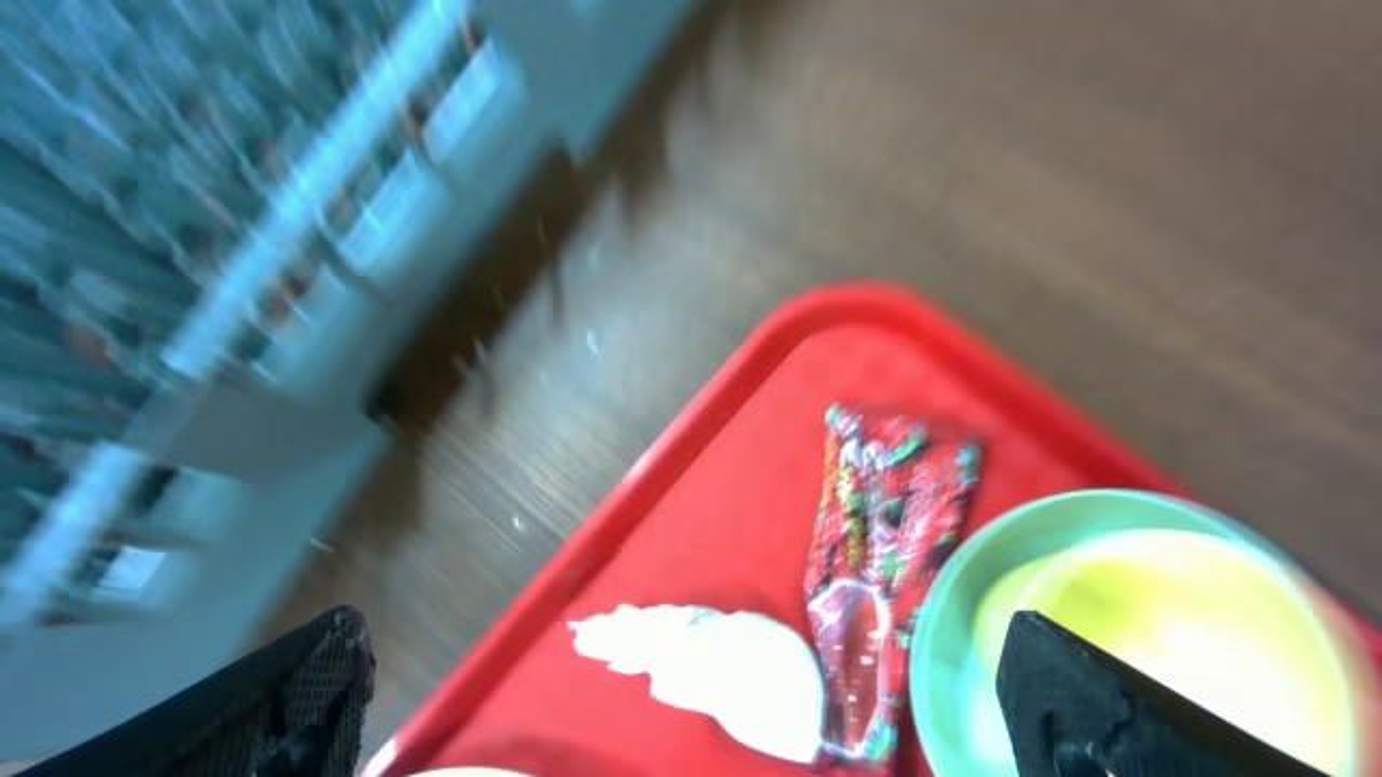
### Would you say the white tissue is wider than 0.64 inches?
yes

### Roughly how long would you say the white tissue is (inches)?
3.4 inches

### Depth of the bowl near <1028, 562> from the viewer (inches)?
8.8 inches

